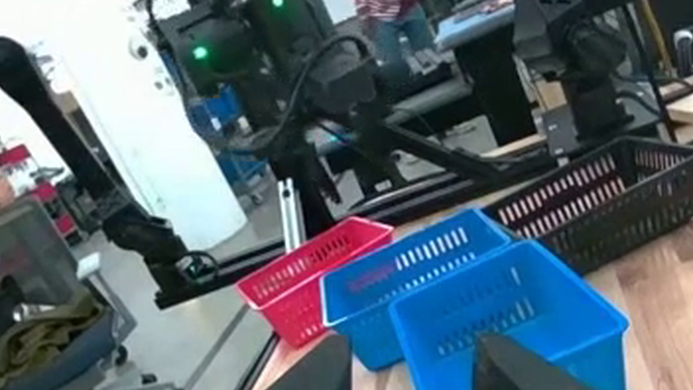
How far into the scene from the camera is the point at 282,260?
2.449 feet

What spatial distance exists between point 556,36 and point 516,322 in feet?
1.10

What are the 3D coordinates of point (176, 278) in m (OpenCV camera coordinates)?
(-0.252, 0.125, 0.940)

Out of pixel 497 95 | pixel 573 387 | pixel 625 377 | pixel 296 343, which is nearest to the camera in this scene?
pixel 573 387

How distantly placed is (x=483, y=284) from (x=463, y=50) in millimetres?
950

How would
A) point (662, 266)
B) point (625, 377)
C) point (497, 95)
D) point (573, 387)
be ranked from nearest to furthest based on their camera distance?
point (573, 387) → point (625, 377) → point (662, 266) → point (497, 95)

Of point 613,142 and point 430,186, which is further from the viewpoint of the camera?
point 430,186

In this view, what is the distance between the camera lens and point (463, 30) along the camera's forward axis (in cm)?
132.3

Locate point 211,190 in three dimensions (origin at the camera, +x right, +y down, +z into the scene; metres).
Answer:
(-0.995, -0.029, 4.758)

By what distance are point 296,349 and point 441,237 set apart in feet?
0.64

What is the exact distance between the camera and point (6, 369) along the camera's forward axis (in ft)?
7.30

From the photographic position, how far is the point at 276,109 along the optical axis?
33.81 inches

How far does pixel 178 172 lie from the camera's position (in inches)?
181.51

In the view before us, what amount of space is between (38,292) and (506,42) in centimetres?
228.2

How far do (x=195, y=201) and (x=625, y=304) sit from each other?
439.2 centimetres

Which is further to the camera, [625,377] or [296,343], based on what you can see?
[296,343]

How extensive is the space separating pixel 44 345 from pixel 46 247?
60.8 centimetres

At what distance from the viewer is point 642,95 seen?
2.610 ft

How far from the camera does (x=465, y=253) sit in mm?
640

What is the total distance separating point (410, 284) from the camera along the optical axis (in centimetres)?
63.7

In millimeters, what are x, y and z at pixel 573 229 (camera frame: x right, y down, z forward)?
(189, 29, 526)

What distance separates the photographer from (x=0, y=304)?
8.142ft
